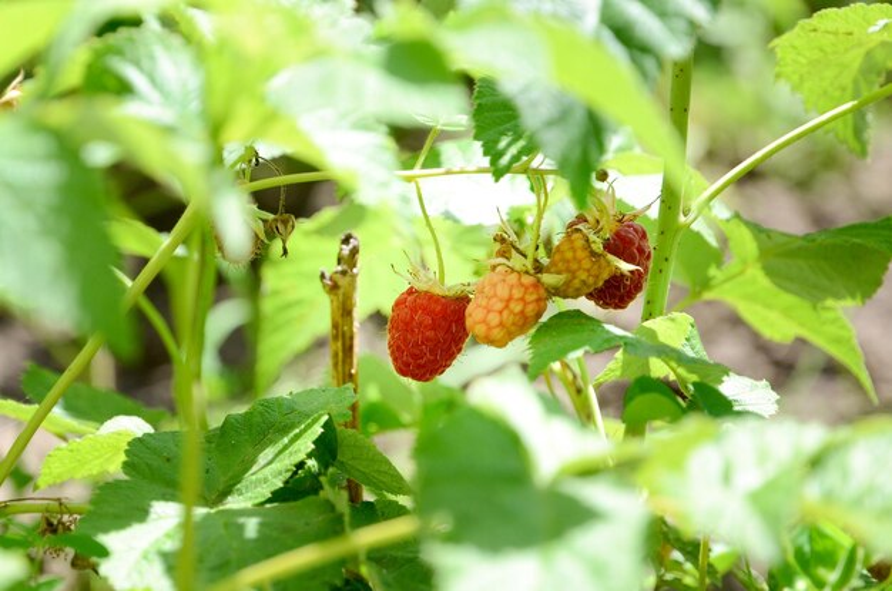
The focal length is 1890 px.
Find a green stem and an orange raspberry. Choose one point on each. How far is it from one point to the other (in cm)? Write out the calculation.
Green stem: pixel (398, 174), depth ≈ 40.3 cm
Orange raspberry: pixel (505, 306), depth ≈ 43.4 cm
Offset in the image plane ≈ 3.7 cm
Depth offset = 43.4 − 40.3 = 3.1 cm
Straight-line distance = √(offset in the image plane² + depth offset²) = √(3.7² + 3.1²) = 4.8 cm
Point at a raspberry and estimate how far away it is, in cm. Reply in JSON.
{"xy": [426, 333], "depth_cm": 46.4}
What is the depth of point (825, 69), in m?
0.509
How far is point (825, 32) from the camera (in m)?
0.501
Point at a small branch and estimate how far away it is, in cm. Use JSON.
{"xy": [345, 329], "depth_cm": 46.7}
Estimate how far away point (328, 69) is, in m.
0.314
